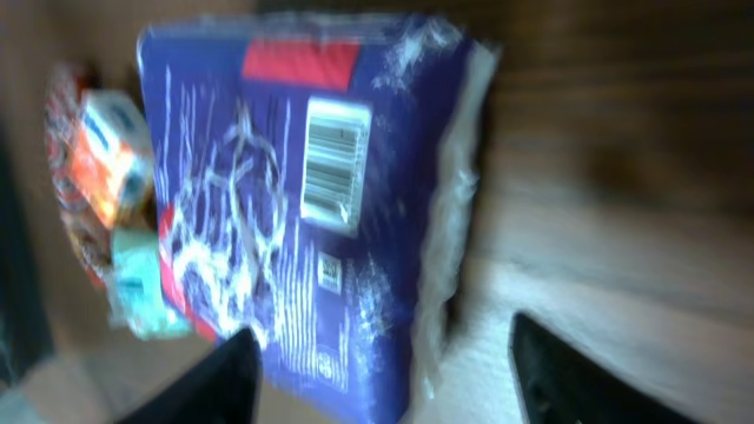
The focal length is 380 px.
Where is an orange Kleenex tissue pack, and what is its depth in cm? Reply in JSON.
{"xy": [111, 157], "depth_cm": 22.4}
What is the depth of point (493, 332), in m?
0.147
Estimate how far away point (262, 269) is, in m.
0.123
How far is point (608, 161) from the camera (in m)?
0.112
